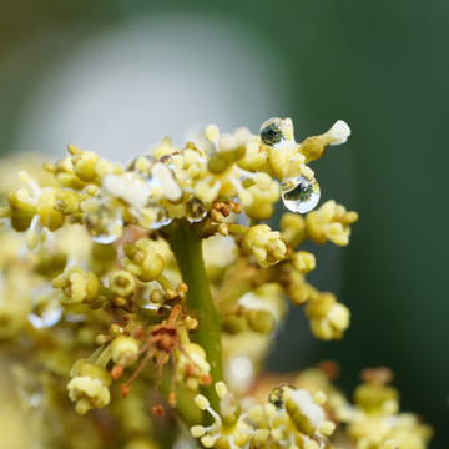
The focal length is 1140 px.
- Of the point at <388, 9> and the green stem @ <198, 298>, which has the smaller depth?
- The green stem @ <198, 298>.
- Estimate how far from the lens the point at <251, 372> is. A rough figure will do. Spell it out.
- Nine centimetres.
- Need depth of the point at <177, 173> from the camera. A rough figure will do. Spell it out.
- Seven centimetres.
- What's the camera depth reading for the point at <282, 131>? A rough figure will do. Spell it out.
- Seven centimetres.
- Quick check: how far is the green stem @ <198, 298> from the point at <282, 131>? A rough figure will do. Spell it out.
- One centimetre.
